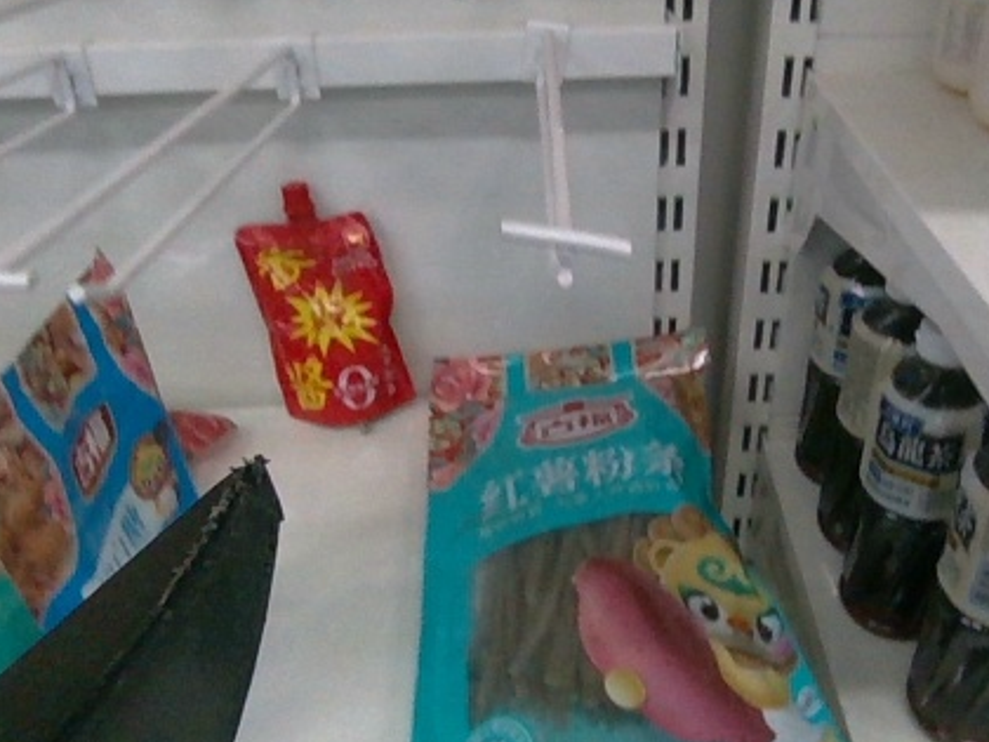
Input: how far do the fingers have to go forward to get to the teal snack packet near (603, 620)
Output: 24.2 cm
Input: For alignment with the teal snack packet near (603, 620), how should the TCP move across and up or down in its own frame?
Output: 0.7 cm to the right / 29.7 cm down
